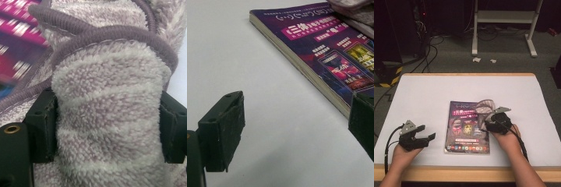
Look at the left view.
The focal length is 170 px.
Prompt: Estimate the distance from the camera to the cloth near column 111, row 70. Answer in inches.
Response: Depth: 2.7 inches.

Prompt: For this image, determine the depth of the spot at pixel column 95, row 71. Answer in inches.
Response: 2.7 inches.

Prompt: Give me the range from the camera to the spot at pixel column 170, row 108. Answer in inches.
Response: Estimated at 2.9 inches.

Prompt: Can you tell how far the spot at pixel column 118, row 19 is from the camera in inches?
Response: The spot at pixel column 118, row 19 sits about 3.3 inches away.

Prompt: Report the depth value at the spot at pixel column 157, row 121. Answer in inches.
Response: Looks like 2.9 inches.

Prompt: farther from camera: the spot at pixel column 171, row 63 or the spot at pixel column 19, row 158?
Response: The more distant is the spot at pixel column 171, row 63.

